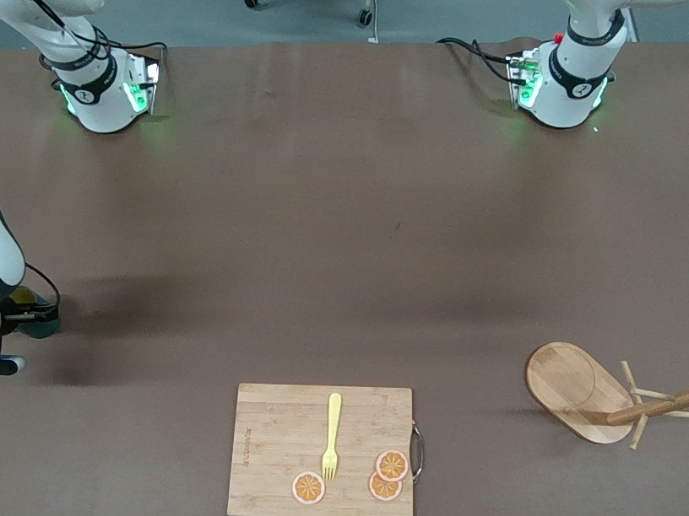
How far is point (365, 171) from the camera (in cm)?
123.7
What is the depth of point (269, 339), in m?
1.113
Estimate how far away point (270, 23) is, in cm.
245.4
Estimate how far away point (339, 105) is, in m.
1.296
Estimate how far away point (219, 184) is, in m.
1.234
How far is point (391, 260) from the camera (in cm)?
116.8
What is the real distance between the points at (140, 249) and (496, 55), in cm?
92.4
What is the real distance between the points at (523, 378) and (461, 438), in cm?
17.2
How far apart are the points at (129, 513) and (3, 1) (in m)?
0.923
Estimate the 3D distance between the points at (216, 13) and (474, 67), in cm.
161.8
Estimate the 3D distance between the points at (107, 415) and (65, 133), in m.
0.679
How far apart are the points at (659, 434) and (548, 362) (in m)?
0.233
